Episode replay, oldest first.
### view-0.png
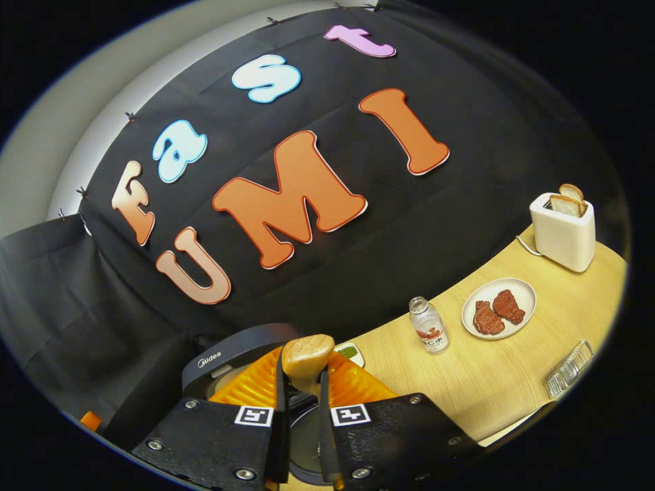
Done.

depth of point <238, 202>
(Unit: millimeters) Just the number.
574

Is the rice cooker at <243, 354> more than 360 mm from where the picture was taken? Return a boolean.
False

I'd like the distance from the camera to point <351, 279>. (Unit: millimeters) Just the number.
640

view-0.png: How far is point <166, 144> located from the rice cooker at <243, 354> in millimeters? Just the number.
782

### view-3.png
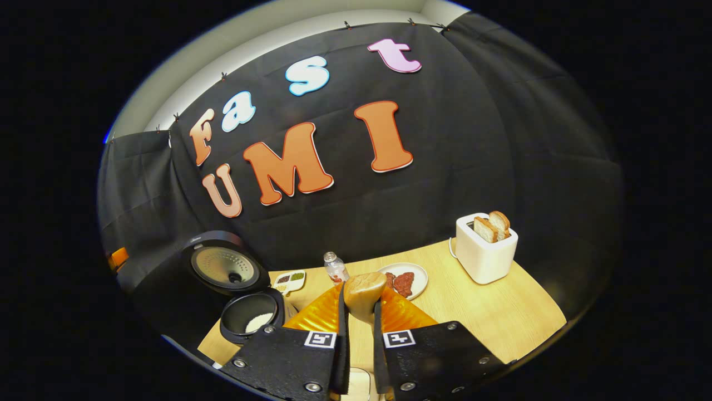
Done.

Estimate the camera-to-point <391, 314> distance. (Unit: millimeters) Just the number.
89

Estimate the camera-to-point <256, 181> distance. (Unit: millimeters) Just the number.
696

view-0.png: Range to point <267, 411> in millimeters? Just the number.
60

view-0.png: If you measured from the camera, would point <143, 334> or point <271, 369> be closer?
point <271, 369>

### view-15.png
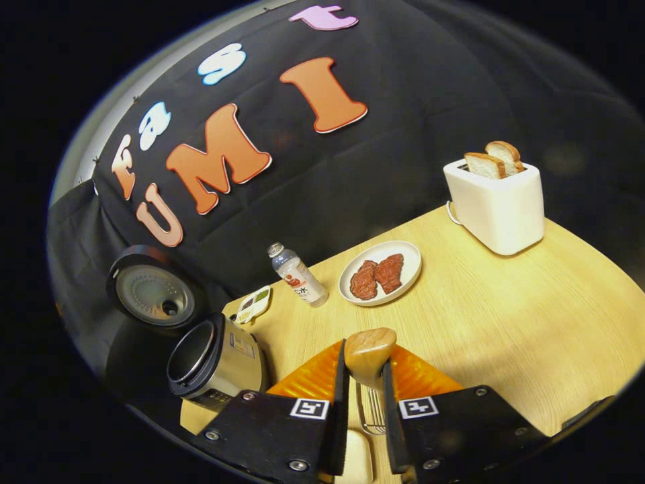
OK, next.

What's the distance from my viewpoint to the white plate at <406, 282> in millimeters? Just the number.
356

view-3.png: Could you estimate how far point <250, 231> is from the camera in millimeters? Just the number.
799

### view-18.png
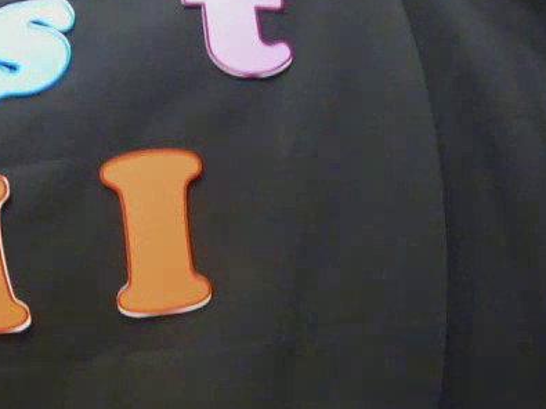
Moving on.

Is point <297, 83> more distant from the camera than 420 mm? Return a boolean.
True

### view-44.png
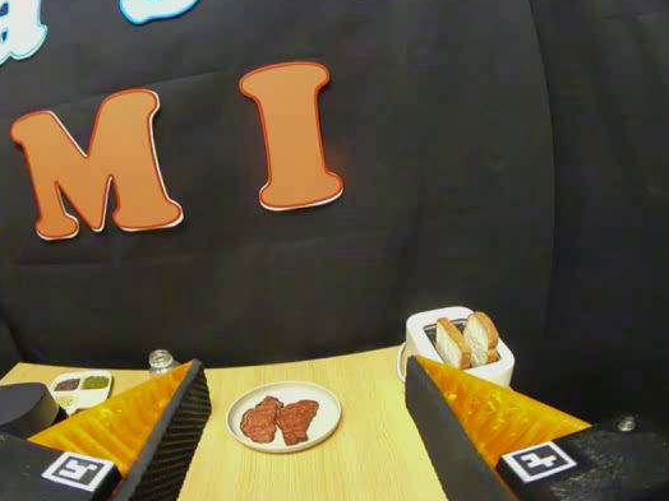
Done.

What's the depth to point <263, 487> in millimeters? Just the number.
506

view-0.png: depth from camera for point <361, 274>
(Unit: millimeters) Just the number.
632

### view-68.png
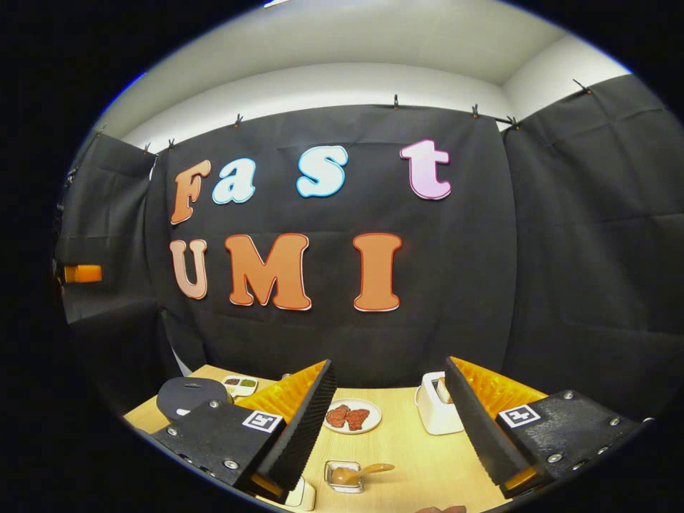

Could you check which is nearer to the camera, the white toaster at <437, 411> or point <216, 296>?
white toaster at <437, 411>

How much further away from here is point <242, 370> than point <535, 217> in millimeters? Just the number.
283

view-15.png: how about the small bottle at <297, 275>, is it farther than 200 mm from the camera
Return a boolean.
True

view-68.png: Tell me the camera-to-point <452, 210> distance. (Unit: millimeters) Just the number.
726

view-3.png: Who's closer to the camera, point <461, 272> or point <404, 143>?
point <461, 272>

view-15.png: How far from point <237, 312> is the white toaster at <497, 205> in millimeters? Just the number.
902

